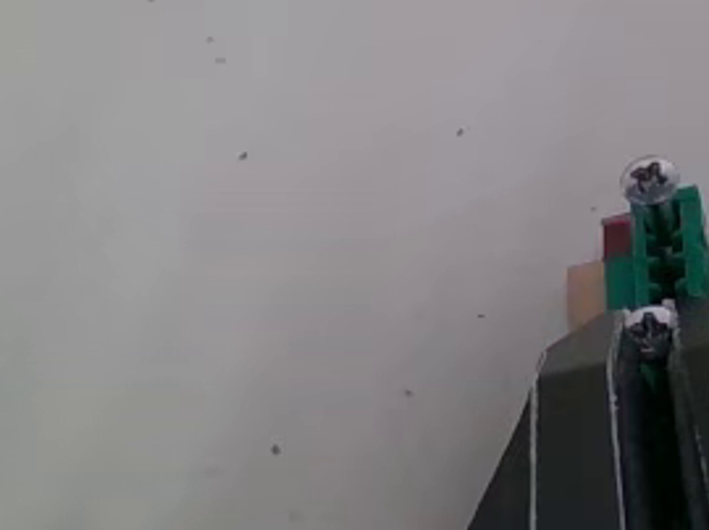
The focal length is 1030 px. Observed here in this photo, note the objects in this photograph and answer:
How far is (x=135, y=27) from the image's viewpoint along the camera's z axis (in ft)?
0.661

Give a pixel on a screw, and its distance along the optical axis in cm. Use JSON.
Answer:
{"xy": [657, 326], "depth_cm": 8.9}

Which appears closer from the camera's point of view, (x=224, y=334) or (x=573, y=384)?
(x=573, y=384)

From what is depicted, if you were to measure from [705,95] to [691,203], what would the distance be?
0.049 m

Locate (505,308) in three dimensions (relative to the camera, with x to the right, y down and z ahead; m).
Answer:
(0.020, 0.006, 0.137)

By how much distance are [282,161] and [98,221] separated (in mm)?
31

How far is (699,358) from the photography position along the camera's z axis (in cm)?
7.6

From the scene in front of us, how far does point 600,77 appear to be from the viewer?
0.154 metres

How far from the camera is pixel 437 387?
13.4cm

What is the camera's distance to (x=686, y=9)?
15.6 centimetres

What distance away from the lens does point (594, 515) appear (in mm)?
68

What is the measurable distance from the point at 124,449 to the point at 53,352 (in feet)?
0.075

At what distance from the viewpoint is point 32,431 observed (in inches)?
6.07

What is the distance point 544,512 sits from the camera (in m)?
0.070

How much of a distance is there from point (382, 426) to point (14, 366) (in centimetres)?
6.0

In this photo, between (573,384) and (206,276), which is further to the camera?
(206,276)

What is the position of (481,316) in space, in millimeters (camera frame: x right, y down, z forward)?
(17, 7, 137)
